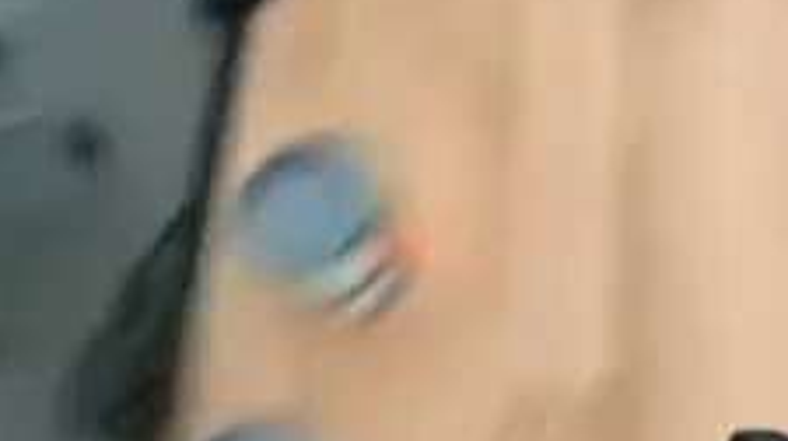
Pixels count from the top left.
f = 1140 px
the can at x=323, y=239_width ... 56 millimeters
